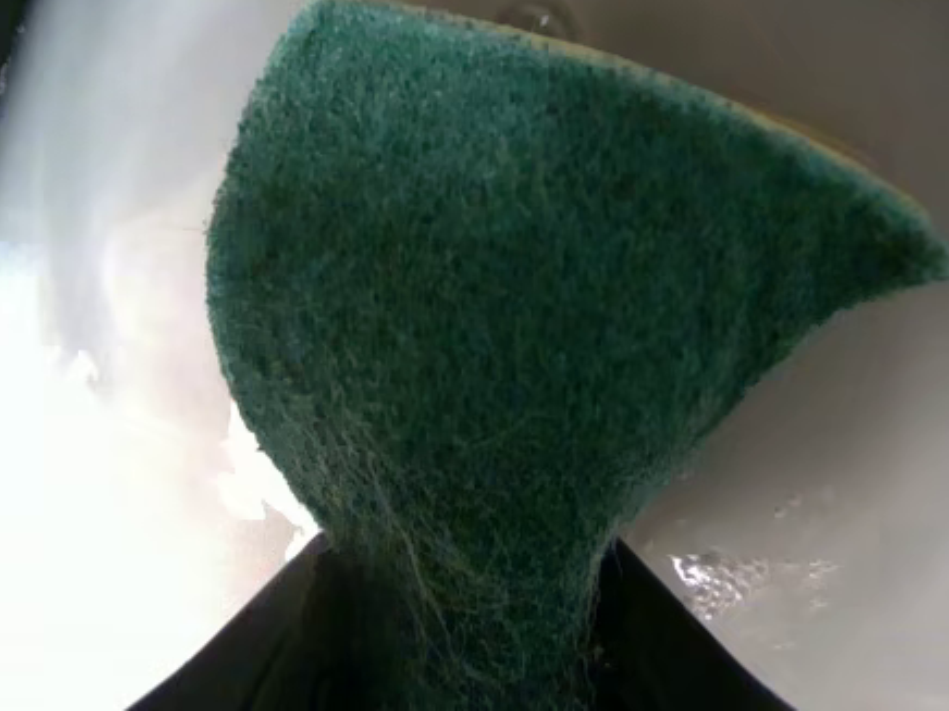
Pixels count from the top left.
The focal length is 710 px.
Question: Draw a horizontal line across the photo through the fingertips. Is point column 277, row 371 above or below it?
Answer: above

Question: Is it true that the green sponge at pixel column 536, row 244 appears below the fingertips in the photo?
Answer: no

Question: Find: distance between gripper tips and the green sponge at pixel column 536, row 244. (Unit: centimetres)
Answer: 5.3

